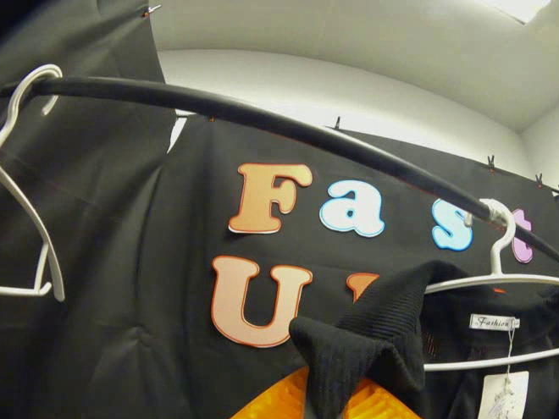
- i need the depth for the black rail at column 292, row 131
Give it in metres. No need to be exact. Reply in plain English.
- 0.17 m.
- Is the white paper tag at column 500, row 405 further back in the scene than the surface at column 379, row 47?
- No
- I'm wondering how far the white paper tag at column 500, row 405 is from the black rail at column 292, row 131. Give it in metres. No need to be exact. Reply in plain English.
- Around 0.32 m.
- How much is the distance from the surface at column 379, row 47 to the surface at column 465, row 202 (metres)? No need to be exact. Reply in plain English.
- It comes to 2.02 m.
